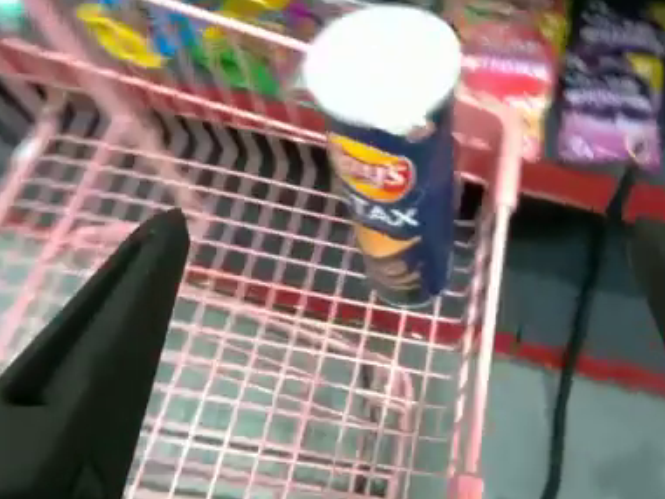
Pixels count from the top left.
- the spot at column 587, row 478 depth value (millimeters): 944
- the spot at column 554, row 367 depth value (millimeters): 918
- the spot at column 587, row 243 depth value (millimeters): 984
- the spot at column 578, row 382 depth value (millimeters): 995
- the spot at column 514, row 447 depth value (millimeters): 965
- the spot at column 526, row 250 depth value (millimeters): 981
